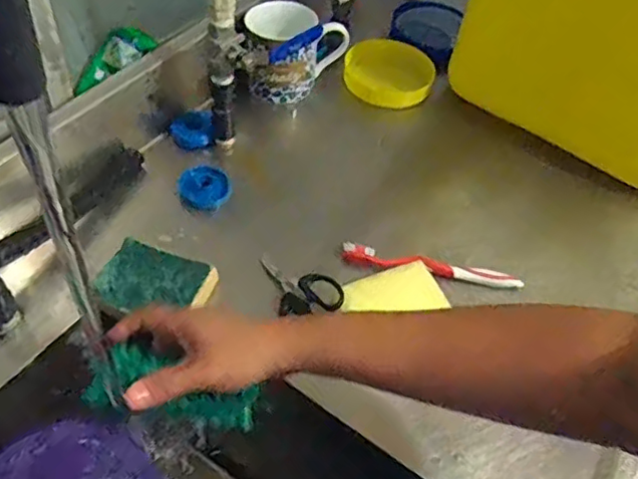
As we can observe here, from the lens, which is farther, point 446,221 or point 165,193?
point 446,221

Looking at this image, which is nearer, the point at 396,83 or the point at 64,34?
the point at 64,34

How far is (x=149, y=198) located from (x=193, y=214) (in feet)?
0.162

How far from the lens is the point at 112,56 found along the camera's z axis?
0.713 m

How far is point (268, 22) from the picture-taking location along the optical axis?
75.7cm

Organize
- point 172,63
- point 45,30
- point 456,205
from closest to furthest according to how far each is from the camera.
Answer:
point 45,30, point 172,63, point 456,205

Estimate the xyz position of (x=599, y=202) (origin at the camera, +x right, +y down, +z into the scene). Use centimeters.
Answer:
(33.1, -4.5, 73.5)

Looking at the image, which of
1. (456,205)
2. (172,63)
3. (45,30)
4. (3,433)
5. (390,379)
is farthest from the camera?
(456,205)

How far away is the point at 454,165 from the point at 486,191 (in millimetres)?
51

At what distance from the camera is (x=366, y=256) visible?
631mm

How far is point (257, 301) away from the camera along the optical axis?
2.133 ft

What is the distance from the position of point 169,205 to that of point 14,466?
1.095 feet

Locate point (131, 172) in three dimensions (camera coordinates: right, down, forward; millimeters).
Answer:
(-212, -77, 693)

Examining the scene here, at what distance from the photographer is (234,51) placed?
0.616m

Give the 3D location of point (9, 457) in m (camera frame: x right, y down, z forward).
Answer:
(-0.182, 0.128, 0.368)

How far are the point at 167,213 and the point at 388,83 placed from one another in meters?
0.346

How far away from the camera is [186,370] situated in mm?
438

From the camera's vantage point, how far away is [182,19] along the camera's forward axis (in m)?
0.759

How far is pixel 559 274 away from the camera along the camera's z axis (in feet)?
2.422

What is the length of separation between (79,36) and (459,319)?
53.9cm

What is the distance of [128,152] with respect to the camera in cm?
68.9

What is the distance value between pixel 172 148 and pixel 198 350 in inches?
13.32

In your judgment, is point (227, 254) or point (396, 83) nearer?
point (227, 254)
